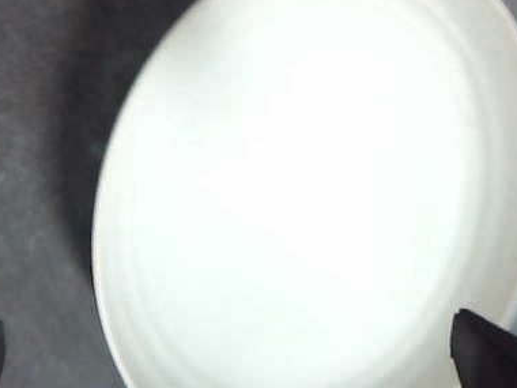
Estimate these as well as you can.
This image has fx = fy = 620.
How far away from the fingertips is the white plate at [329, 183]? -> 13.8 cm from the fingertips.
